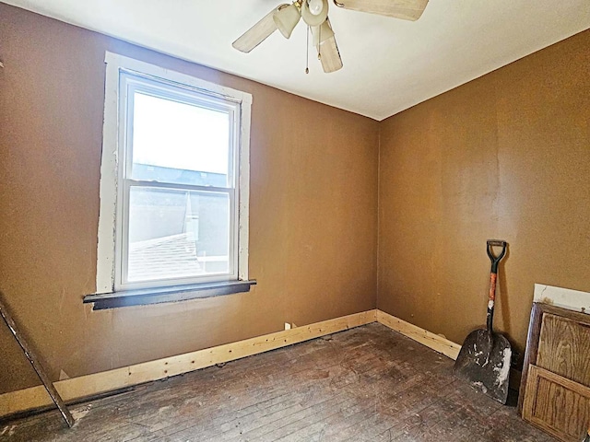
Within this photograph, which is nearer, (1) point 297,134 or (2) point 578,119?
(2) point 578,119

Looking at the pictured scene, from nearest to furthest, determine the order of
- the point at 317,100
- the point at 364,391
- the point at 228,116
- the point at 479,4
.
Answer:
the point at 479,4
the point at 364,391
the point at 228,116
the point at 317,100

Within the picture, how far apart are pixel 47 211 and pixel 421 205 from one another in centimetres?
322

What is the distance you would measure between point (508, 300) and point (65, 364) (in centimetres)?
332

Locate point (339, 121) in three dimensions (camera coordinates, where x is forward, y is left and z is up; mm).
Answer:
(3135, -520, 1163)

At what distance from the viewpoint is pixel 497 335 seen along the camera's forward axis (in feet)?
7.07

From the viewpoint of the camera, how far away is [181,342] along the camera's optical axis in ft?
7.35

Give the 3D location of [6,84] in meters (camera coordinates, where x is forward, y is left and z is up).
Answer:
(1.71, 1.82, 0.87)

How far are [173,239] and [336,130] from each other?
2.11 m

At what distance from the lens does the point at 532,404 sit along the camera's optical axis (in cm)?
176

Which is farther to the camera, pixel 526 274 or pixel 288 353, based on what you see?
pixel 288 353

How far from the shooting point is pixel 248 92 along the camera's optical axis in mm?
2537

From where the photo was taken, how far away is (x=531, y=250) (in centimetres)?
204

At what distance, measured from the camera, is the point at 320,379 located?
2170mm

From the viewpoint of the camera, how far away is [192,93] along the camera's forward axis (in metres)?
2.30

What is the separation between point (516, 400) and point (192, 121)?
3.32 m

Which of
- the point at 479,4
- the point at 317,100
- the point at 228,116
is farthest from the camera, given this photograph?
the point at 317,100

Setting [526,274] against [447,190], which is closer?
[526,274]

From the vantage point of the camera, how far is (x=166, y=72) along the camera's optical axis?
2164 mm

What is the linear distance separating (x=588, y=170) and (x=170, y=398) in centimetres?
324

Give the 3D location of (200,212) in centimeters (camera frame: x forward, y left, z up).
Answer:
(238, 83, 8)

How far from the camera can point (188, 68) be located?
2266mm

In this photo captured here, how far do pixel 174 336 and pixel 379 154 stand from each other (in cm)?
300
